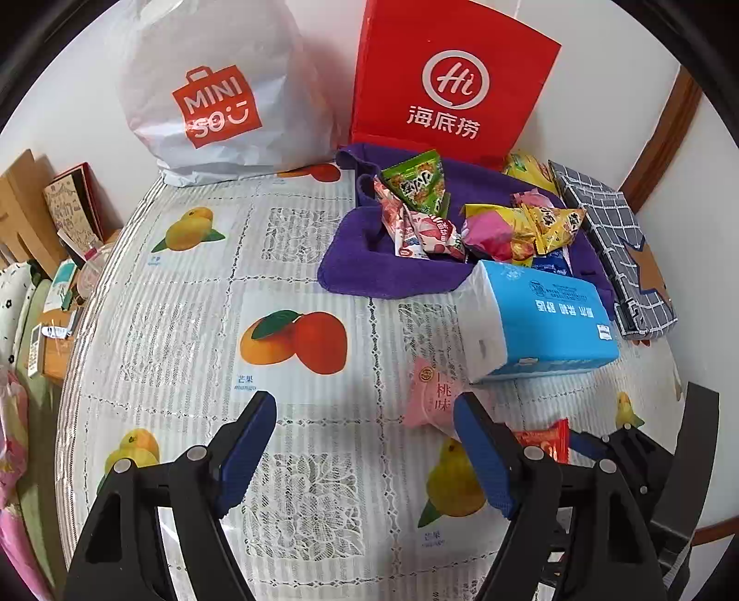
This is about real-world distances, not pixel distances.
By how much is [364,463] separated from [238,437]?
119mm

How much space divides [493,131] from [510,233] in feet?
0.61

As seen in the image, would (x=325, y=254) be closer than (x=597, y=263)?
Yes

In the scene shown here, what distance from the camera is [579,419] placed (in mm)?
210

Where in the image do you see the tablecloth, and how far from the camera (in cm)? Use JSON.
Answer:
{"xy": [184, 324], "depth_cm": 20.3}

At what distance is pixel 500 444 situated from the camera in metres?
0.08

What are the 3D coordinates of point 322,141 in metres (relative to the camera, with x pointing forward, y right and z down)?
(0.310, -0.055, -0.230)

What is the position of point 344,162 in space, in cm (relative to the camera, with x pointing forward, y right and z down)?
(32.6, -2.7, -20.4)

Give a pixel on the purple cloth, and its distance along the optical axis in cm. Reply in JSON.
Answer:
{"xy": [369, 273], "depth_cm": 22.5}

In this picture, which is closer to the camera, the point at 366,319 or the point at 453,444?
the point at 453,444

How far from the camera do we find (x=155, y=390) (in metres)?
0.17

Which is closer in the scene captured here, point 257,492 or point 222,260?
point 257,492

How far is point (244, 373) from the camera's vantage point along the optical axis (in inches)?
7.61

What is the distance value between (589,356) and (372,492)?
0.663 ft

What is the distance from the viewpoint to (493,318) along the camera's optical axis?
0.619 ft

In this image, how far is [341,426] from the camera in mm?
186

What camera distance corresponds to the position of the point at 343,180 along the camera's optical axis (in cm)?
32.7

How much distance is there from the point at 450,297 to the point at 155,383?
10.43 inches

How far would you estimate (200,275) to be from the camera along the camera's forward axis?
0.23m
